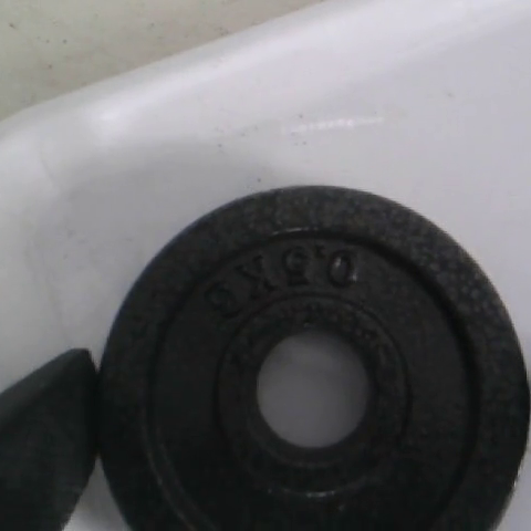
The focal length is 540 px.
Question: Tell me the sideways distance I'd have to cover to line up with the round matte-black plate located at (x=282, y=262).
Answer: Around 9 millimeters to the left.

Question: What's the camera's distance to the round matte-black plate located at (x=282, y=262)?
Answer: About 111 millimeters from the camera.

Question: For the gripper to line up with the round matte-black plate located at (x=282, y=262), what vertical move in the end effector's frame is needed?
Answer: About 31 millimeters up.

